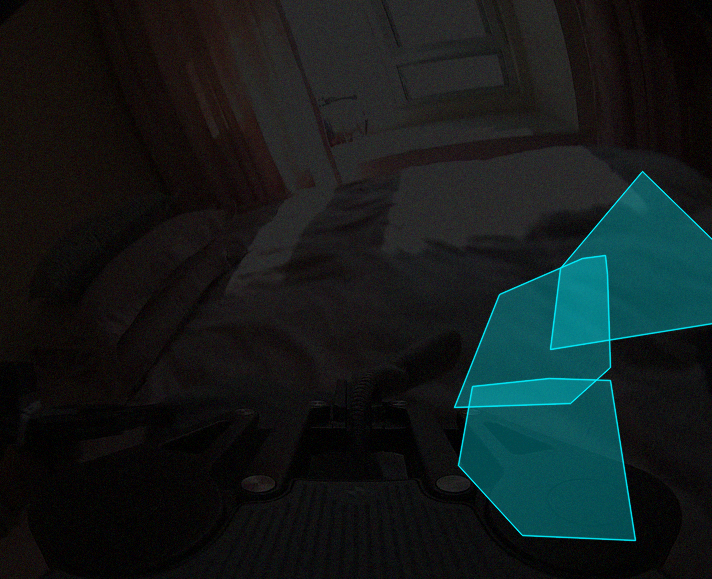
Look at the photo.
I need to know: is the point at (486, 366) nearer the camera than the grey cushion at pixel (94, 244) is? yes
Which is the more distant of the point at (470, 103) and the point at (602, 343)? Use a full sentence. From the camera's viewpoint, the farther of the point at (470, 103) and the point at (602, 343) is the point at (470, 103).
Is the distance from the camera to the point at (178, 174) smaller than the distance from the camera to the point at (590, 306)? no
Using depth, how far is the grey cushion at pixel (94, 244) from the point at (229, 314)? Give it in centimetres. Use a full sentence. The grey cushion at pixel (94, 244) and the point at (229, 314) sit about 34.9 centimeters from each other.
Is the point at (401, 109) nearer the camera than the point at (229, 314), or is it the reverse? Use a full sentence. Of the point at (401, 109) and the point at (229, 314), the shallower in depth is the point at (229, 314).
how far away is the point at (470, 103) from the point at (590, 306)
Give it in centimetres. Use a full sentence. The distance of the point at (590, 306) from the point at (470, 103) is about 195.1 centimeters.
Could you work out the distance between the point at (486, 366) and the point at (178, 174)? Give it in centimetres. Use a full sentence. Going straight from the point at (486, 366) to the point at (178, 174) covers 167.0 centimeters.
